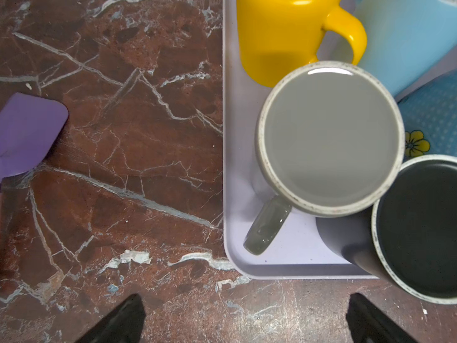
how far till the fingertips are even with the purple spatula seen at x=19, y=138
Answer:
15.3 cm
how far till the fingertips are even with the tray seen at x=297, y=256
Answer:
10.0 cm
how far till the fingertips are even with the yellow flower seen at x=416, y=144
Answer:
11.0 cm
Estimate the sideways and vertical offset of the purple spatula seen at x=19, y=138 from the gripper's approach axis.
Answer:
left 22.8 cm / up 3.3 cm
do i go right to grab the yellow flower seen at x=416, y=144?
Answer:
yes
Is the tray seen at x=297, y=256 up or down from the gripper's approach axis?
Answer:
down
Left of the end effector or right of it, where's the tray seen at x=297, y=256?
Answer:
right
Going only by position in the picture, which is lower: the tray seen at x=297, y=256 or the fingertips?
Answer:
the fingertips
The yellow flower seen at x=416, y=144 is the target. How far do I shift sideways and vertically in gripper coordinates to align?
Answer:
right 14.6 cm / up 3.8 cm
